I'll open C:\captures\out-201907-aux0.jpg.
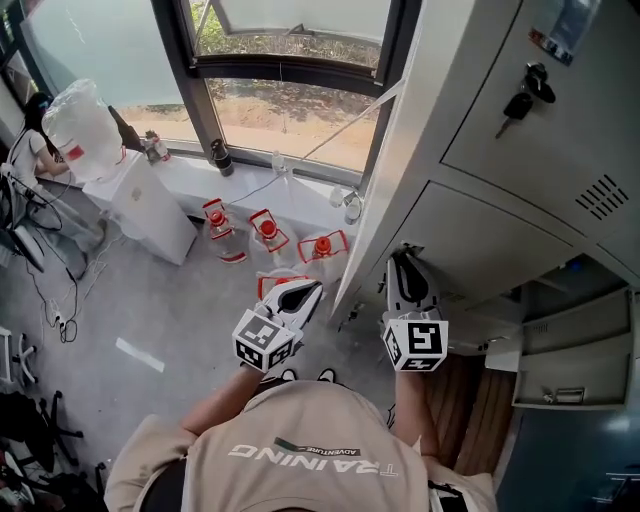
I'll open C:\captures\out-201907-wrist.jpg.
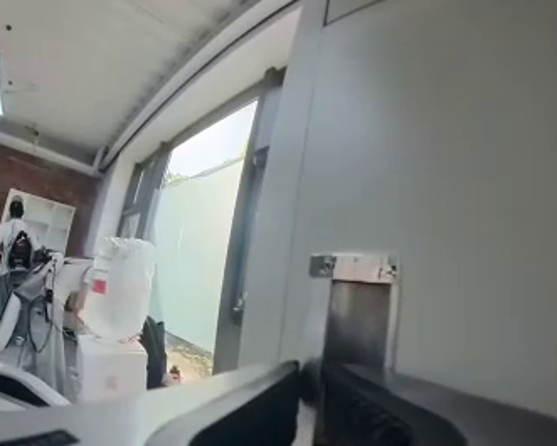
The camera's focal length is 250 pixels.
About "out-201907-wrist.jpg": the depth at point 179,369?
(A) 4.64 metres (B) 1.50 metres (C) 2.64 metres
B
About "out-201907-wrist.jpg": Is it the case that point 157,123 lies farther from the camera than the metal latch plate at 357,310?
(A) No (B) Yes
B
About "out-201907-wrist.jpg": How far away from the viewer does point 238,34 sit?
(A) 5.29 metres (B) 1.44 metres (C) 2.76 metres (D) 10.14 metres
B
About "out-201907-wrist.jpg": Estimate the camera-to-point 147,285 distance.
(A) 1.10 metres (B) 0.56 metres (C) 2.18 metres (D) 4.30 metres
A
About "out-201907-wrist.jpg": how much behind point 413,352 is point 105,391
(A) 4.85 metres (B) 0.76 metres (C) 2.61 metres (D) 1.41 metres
B
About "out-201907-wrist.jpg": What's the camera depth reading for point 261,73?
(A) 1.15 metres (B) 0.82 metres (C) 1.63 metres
C
